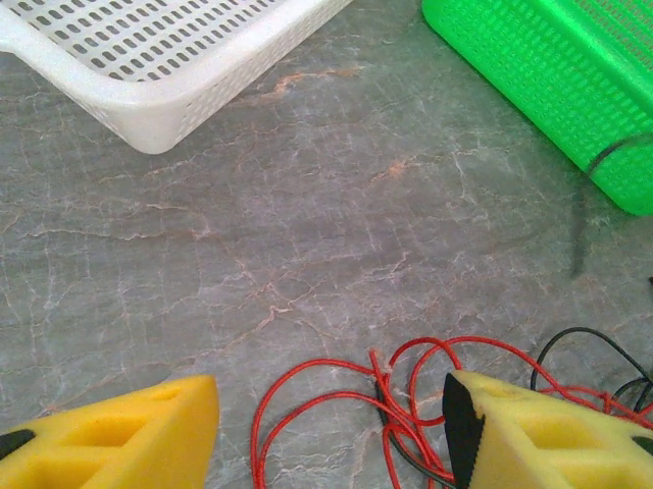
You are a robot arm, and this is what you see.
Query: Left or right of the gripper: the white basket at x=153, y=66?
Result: left
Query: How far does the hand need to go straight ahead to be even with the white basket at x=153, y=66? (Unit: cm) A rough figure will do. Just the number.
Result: 24
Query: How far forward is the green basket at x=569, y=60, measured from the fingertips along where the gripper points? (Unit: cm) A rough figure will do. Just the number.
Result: 28
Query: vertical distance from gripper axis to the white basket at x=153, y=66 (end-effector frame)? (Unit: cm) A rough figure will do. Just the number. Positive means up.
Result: 6
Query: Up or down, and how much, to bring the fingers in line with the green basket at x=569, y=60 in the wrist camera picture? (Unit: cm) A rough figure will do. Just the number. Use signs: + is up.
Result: 7
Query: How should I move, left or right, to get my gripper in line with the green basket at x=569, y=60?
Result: right
